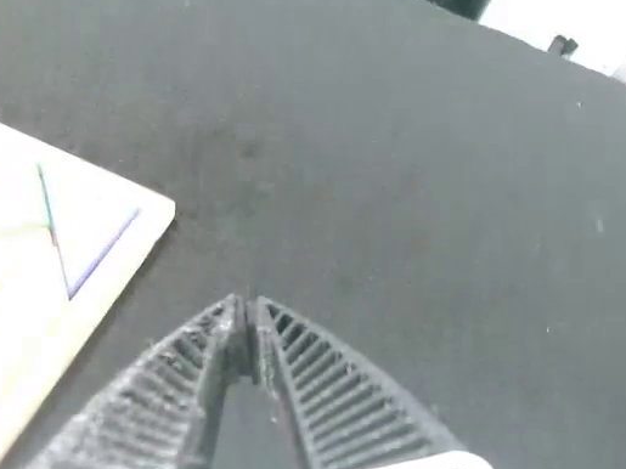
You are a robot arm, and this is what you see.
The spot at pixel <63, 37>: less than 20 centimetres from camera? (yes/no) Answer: no
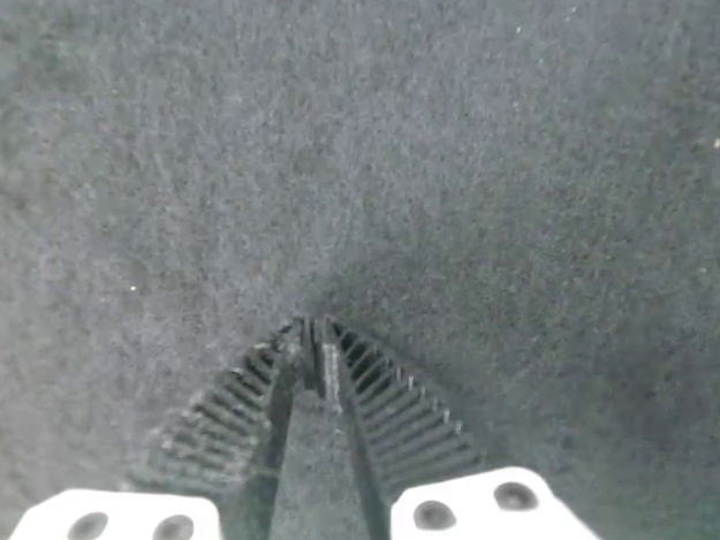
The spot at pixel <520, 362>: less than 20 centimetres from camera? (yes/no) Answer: yes
